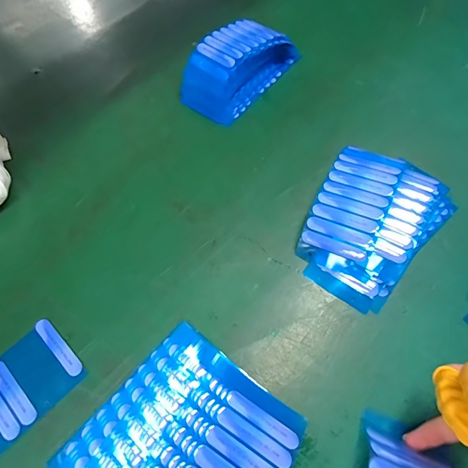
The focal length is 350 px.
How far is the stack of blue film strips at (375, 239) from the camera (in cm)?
28.7
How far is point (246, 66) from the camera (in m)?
0.360
